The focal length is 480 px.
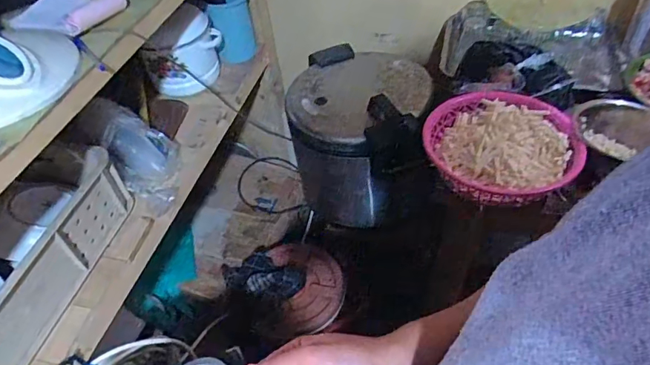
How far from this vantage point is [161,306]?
137.4 cm

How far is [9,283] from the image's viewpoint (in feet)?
2.441

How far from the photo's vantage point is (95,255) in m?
0.898

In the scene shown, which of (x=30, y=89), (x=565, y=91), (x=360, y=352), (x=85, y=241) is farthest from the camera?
(x=565, y=91)

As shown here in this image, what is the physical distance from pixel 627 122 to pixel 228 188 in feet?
4.049

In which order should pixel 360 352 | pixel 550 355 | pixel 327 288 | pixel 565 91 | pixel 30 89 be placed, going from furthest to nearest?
pixel 327 288 > pixel 565 91 > pixel 30 89 > pixel 360 352 > pixel 550 355

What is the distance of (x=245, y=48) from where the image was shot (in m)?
1.343

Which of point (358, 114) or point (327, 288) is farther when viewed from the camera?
point (327, 288)

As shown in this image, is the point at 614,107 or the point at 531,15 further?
the point at 531,15

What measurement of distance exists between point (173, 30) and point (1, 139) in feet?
1.792

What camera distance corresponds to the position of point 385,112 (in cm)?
111.9

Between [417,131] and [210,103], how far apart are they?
0.517 meters

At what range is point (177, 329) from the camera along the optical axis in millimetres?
1384

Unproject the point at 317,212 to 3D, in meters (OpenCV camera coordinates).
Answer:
(-0.021, 0.079, 1.266)

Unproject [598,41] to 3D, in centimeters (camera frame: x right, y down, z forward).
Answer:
(69.2, -35.6, 121.5)

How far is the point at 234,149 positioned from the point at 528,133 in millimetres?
1139

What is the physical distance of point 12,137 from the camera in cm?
68.6

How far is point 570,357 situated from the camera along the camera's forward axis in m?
0.242

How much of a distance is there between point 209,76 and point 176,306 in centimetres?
66.7

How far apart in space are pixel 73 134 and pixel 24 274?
30.7 centimetres

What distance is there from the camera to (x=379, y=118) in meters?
1.117

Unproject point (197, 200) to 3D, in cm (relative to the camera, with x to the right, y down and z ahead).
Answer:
(-43.2, 6.2, 162.8)

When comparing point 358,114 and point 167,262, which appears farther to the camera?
point 167,262
